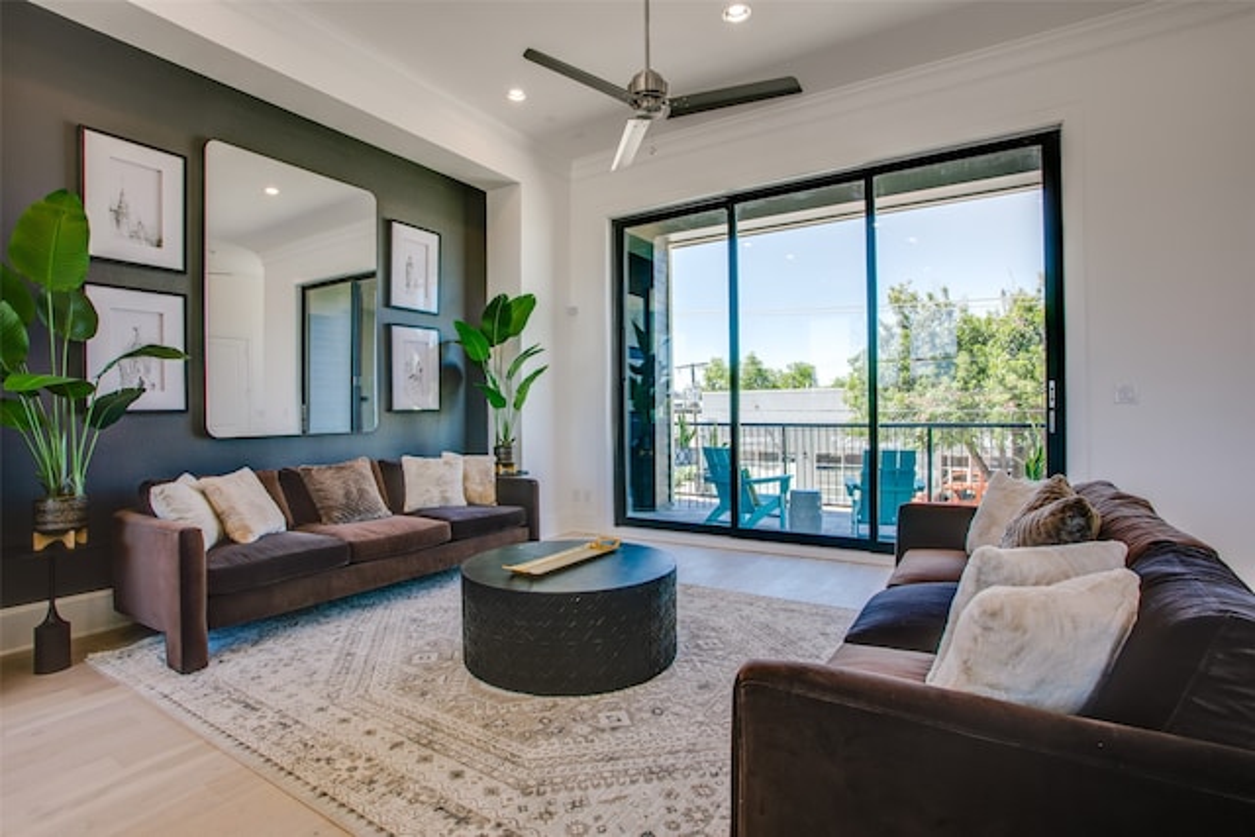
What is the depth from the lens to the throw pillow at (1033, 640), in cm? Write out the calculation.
Opposite edges: (927, 684), (1137, 576)
Real size across the view ~ 40.8 cm
Size in pixels = sqrt((1137 - 927)**2 + (684 - 576)**2) = 236 px
Focal length ~ 660 px
Depth = focal length * real size / size in pixels = 660 * 40.8 / 236 = 114.1 cm
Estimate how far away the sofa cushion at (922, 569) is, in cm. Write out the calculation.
Opposite edges: (894, 568), (965, 564)
Real size across the view ~ 29.9 cm
Size in pixels = sqrt((965 - 894)**2 + (568 - 564)**2) = 71 px
Depth = focal length * real size / size in pixels = 660 * 29.9 / 71 = 277.9 cm
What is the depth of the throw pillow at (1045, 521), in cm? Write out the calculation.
Opposite edges: (1003, 538), (1100, 524)
Real size across the view ~ 27.1 cm
Size in pixels = sqrt((1100 - 1003)**2 + (538 - 524)**2) = 98 px
Depth = focal length * real size / size in pixels = 660 * 27.1 / 98 = 182.5 cm
